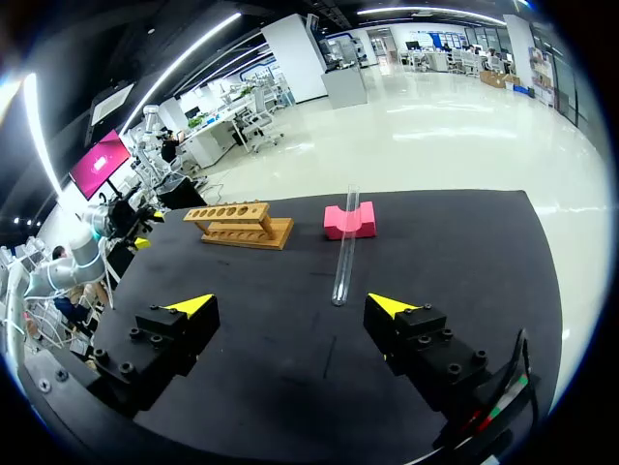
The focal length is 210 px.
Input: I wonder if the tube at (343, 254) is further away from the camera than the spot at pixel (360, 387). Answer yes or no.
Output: Yes.
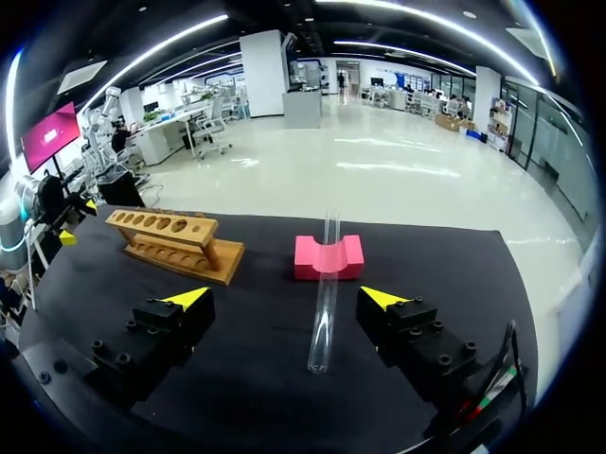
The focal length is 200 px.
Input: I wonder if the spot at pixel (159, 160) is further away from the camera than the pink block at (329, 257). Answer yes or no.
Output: Yes.
